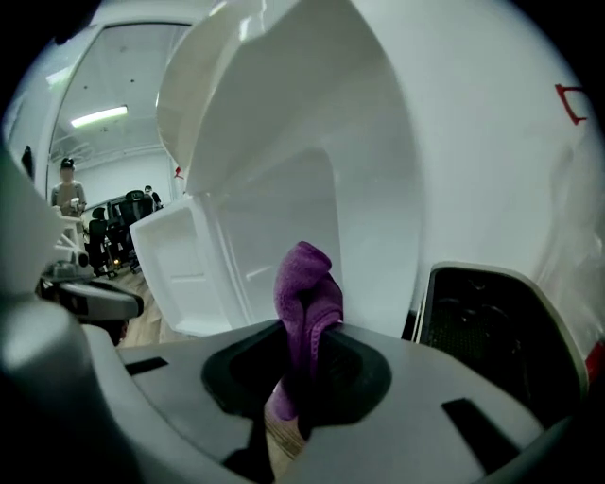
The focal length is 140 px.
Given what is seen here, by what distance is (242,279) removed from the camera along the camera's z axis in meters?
0.26

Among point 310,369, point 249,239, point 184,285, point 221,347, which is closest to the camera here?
point 221,347

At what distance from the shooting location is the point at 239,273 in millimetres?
257

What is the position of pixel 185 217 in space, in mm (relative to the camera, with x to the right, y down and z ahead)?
(-256, -56, 259)

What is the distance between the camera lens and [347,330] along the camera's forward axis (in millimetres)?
78

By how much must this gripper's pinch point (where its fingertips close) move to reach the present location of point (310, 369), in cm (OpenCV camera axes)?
(1.3, 4.0, -2.1)

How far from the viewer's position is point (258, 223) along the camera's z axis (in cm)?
23.9

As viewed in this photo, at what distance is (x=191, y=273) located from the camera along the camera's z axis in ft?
0.98

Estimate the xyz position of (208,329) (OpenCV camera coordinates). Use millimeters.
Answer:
(-264, 241, 322)

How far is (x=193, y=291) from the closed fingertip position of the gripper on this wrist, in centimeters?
35.8

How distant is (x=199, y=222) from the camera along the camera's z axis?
0.23m

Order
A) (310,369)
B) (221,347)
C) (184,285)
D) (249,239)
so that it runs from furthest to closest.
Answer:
(184,285), (249,239), (310,369), (221,347)

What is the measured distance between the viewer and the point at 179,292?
318 millimetres

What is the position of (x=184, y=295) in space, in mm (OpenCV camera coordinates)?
(-330, 145, 319)

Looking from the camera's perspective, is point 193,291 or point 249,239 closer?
point 249,239

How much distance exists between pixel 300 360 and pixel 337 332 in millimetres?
40

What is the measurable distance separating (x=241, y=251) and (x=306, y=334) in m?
0.20

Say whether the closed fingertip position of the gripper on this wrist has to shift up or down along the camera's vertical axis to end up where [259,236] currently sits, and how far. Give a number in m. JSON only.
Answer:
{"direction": "up", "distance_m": 0.065}

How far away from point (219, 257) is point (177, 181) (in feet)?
1.06

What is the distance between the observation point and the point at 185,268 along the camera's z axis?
297 millimetres

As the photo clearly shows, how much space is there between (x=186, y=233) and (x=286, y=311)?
0.32m

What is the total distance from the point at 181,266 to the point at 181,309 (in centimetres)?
16.0

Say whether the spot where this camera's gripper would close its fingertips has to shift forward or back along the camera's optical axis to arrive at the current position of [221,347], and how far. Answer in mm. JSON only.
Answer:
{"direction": "back", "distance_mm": 53}

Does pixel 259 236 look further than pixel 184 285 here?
No

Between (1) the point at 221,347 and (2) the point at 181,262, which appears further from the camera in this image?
(2) the point at 181,262

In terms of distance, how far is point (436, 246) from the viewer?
0.19 meters

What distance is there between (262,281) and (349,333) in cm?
22.1
